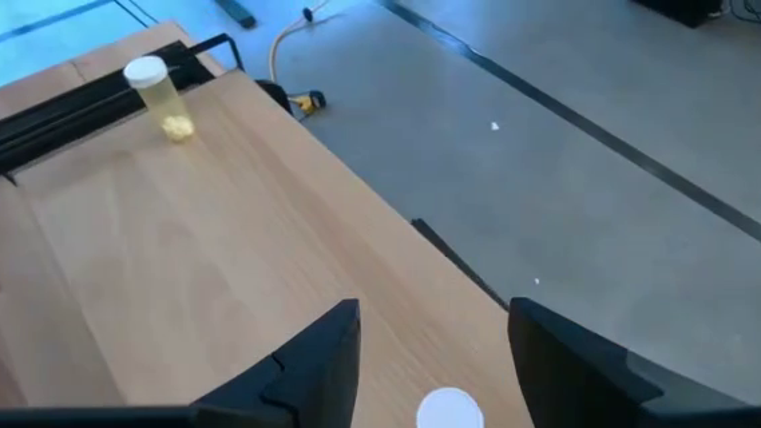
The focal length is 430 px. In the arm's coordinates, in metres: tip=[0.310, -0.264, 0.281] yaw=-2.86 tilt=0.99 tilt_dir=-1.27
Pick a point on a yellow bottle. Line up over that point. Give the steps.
Yellow bottle: pixel (146, 72)
Where the gripper would land: (432, 404)
Gap right in the image ≈ -0.191 m
Gap up in the image ≈ 0.222 m
Image right, in the arm's axes = (cos(yaw), sin(yaw)) = (cos(-2.86), sin(-2.86)) = (-0.961, -0.278)
Image up, in the arm's axes = (-sin(yaw), cos(yaw)) = (0.278, -0.961)
Move = gap right × image right + gap up × image up = -0.191 × (-0.961, -0.278) + 0.222 × (0.278, -0.961) = (0.245, -0.160) m
New position = tip + move = (0.310, -0.264) + (0.245, -0.160) = (0.555, -0.424) m
Distance to move = √(0.245² + (-0.160)²) = 0.293 m
Lined up to begin with (within 0.02 m)? 0.293 ≥ 0.02, so no
